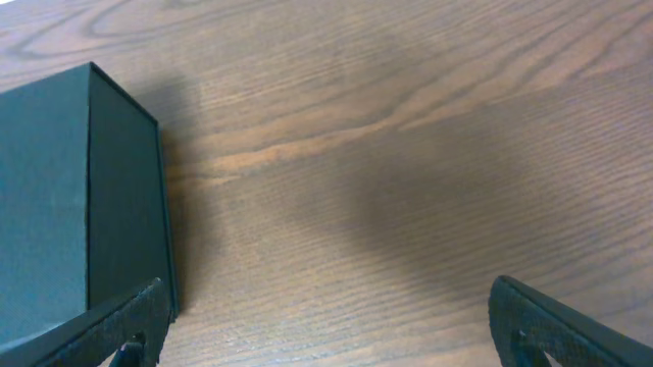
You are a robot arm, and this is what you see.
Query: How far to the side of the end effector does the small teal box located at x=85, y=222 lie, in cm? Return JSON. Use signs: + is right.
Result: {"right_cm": -13.6}
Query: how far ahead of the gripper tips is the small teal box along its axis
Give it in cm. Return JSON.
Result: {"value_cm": 8.7}
